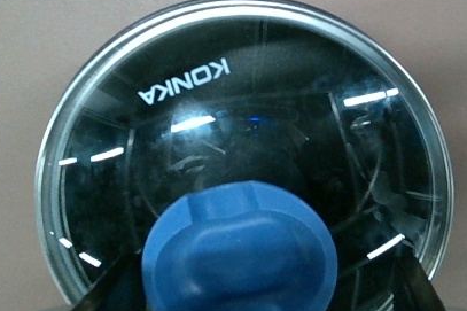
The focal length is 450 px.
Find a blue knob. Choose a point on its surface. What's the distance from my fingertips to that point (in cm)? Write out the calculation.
Where the fingertips would meet: at (270, 266), depth ≈ 16.4 cm
Blue knob: at (241, 259), depth ≈ 13.3 cm
Forward = object depth − fingertip depth = 13.3 − 16.4 = -3.1 cm
Right of the fingertips ≈ -0.7 cm
Down from the fingertips ≈ -1.4 cm
Straight-line distance = √(forward² + right² + down²) = √((-3.1)² + (-0.7)² + (-1.4)²) = 3.5 cm
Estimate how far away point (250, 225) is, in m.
0.13
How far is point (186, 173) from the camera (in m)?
0.18
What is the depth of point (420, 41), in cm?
26.6
